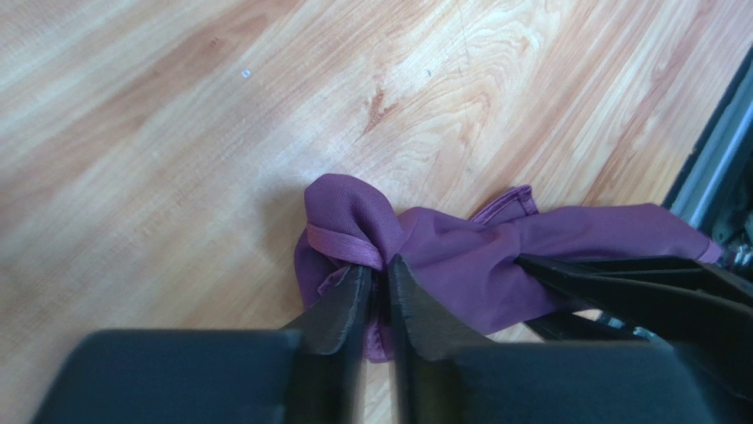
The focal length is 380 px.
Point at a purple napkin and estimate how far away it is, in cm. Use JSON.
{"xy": [461, 252], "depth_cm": 18.7}
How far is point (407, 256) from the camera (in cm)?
17.1
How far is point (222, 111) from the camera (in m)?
0.15
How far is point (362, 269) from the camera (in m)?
0.12
